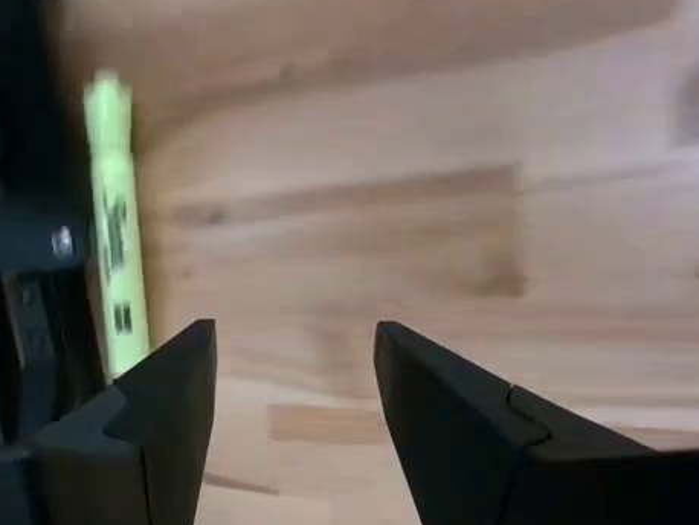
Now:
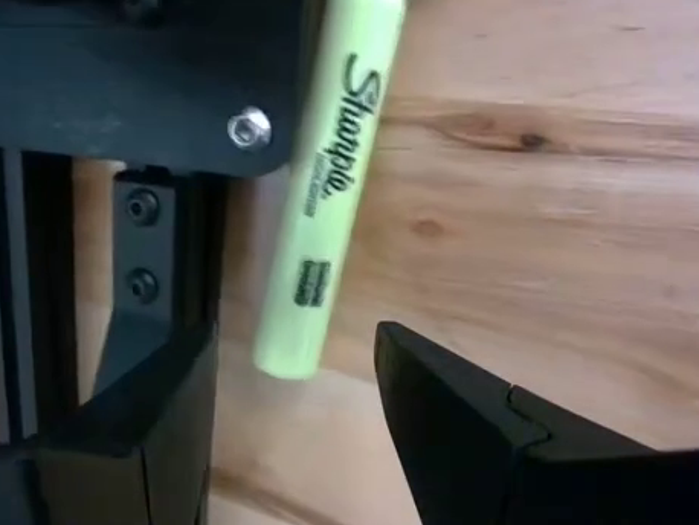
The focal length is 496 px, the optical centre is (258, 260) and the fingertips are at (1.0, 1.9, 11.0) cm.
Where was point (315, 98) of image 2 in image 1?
[96, 221]
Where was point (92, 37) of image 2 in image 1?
out of view
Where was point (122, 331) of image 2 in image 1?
[35, 373]
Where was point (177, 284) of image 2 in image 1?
[57, 335]
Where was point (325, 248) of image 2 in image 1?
[123, 300]
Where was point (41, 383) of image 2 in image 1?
[1, 421]
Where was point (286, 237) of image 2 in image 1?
[104, 297]
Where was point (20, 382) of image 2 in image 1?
out of view
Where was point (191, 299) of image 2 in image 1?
[65, 342]
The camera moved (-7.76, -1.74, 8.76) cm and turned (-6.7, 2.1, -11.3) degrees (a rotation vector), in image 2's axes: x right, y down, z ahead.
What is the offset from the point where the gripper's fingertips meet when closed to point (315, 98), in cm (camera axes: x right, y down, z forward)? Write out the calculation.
Match in image 1: (96, 221)
Lens distortion: small
With the camera's turn undone = (96, 221) rotated by (6.7, -2.1, 11.3) degrees = (89, 127)
Disparity in x = 89 - 315 = -226 px
Pixels from centre = 89 - 258 = -169 px
Depth = (focal length * move right - pixels from centre * move ahead) / disparity = (496 * (-7.76) - (-169) * 8.76) / (-226) = (-3848.96 - (-1480.44)) / (-226) = -2368.52 / (-226) = 10.5 cm
Right of the camera = (x - centre x) * depth / focal length = (315 - 258) * 10.5 / 496 = 1.2 cm
Down from the camera = (y - centre y) * depth / focal length = (98 - 260) * 10.5 / 496 = -3.4 cm
Offset = (right, down, depth) - fingertips = (1.2, -3.4, 10.5) - (1.0, 1.9, 11.0) = (0.2, -5.3, -0.5) cm
Is that point where the fingertips would close? no
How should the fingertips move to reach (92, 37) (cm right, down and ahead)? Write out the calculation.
Match in image 1: out of view, so can't triangulate
Depth by eye ~ 11.0 cm
Right of the camera = (x - centre x) * depth / focal length = (92 - 258) * 11.0 / 496 = -3.7 cm
Down from the camera = (y - centre y) * depth / focal length = (37 - 260) * 11.0 / 496 = -4.9 cm
Offset = (right, down, depth) - fingertips = (-3.7, -4.9, 11.0) - (1.0, 1.9, 11.0) = (-4.7, -6.8, 0.0) cm
Is that point where the fingertips would close? no
